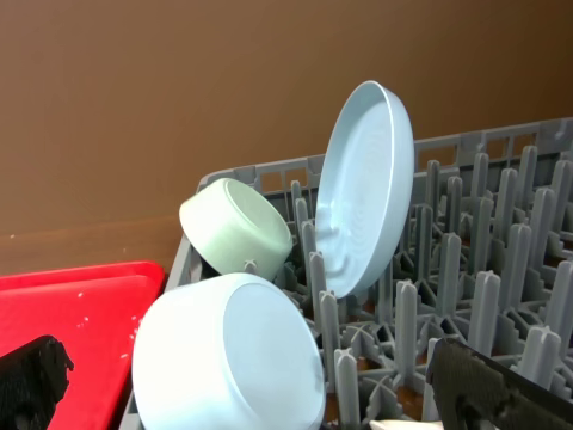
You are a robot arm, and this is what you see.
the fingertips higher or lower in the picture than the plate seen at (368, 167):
Lower.
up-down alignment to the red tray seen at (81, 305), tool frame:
Down: 21.1 centimetres.
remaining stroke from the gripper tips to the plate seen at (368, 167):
26.8 centimetres.
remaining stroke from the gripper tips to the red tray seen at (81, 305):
29.0 centimetres.
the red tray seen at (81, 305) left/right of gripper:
Left.
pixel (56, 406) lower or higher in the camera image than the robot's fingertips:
Lower.
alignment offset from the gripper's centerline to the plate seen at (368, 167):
Right: 10.9 centimetres / down: 3.7 centimetres.
